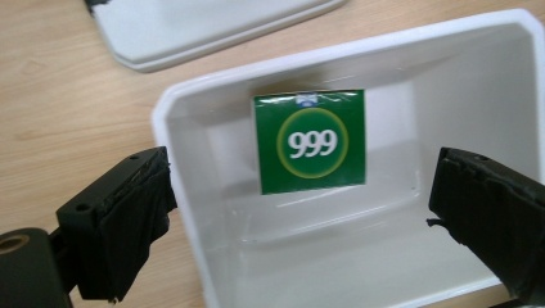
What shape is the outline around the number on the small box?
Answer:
Circle
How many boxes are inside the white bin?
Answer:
Just one
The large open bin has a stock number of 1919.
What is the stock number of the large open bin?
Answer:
1919
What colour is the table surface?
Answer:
The table surface is light brown.
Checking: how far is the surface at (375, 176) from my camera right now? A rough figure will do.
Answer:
About 30 cm
